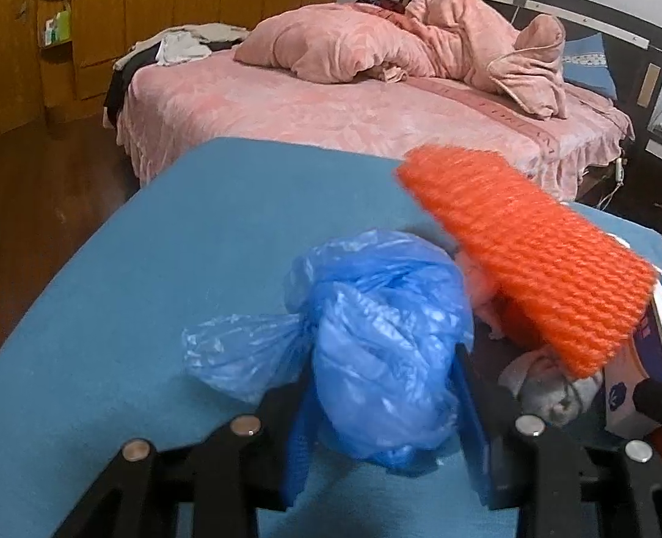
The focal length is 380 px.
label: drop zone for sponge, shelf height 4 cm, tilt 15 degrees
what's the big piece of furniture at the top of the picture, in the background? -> a bed
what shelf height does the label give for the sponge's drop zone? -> 4 cm
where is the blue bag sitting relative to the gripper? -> the blue bag is between the two jaws of the gripper.
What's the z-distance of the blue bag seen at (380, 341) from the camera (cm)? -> 10.1
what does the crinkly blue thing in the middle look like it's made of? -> thin plastic
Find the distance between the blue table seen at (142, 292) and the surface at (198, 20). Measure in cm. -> 299.0
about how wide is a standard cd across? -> a standard cd is about 12 cm across.
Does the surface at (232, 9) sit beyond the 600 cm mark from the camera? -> no
